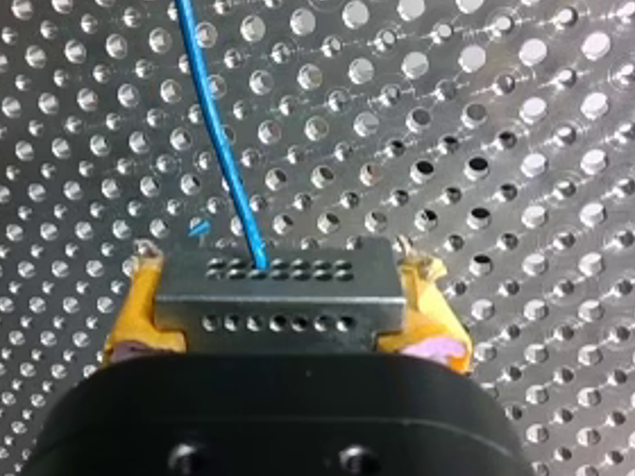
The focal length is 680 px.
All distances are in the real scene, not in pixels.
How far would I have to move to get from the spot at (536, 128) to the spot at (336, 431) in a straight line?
19.4 centimeters
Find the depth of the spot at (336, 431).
7.8 centimeters
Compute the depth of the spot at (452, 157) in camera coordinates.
25.6 centimeters
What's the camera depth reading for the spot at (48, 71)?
28.3 centimeters
